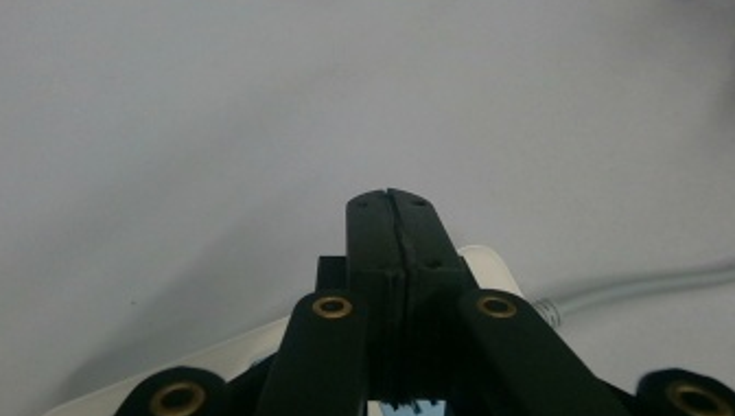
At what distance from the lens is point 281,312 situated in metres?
0.188

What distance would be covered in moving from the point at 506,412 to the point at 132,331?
0.157m

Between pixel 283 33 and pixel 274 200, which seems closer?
pixel 274 200

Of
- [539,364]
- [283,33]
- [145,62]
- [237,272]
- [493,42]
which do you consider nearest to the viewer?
[539,364]

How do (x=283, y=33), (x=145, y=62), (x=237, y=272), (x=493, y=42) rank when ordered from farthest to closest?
(x=493, y=42)
(x=283, y=33)
(x=145, y=62)
(x=237, y=272)

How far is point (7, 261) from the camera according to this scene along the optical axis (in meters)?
0.173

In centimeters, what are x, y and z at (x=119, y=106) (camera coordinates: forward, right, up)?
(20.8, -11.2, 4.6)

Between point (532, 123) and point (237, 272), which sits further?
point (532, 123)

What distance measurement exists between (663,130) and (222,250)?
9.75 inches

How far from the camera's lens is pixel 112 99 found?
0.208 m

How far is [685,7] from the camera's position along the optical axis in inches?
12.74

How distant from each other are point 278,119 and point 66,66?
100 mm

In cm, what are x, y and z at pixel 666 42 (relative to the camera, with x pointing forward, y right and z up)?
(30.5, 18.7, 10.4)

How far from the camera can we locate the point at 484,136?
24.4cm

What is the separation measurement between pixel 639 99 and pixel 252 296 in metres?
0.242

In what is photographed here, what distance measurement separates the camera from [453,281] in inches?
3.19

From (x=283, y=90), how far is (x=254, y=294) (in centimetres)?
10.1

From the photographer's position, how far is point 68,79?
20.7cm

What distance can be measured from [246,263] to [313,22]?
0.136m

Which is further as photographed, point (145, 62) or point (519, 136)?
point (519, 136)

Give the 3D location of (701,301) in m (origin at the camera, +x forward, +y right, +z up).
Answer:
(0.232, 0.157, -0.044)

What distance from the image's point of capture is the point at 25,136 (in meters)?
0.193

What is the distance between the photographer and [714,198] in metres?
0.261
